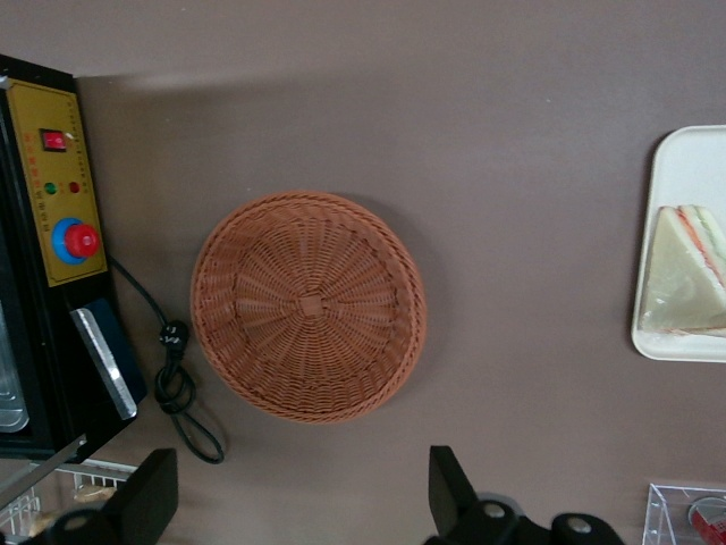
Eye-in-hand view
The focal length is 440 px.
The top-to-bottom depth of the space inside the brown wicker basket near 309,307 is 45 mm.
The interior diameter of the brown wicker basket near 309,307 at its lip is 273 mm.
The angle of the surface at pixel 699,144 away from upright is 89°.
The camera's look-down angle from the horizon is 75°.
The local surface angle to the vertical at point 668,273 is 90°.
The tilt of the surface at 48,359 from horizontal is 32°.
